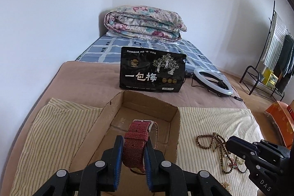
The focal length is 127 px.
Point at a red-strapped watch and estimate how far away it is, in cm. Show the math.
Position in the image: (138, 128)
Edges: (130, 170), (142, 119)
Size in the image = √((142 − 130)² + (170 − 119)²) = 52 px
Real size ≈ 4.9 cm
Depth = focal length × real size / size in the image = 127 × 4.9 / 52 = 12.0 cm
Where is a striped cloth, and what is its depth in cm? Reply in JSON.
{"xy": [49, 132], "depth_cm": 28.2}
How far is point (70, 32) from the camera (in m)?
0.513
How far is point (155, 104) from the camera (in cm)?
33.8
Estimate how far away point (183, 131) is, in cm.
33.8
